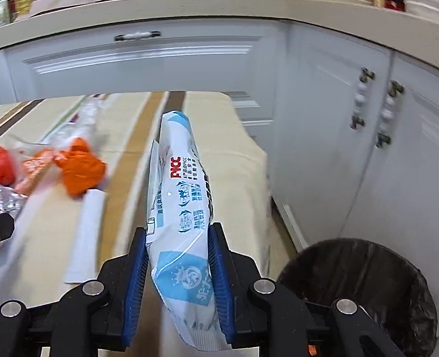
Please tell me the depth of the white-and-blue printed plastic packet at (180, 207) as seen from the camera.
approximately 117 mm
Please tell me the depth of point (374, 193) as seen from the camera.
approximately 468 mm
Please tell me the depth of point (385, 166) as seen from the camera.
approximately 431 mm
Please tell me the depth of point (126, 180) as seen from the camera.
approximately 245 mm
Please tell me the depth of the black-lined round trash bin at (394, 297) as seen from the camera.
approximately 363 mm
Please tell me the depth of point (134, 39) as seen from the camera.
approximately 601 mm
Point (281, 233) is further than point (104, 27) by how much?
approximately 416 mm
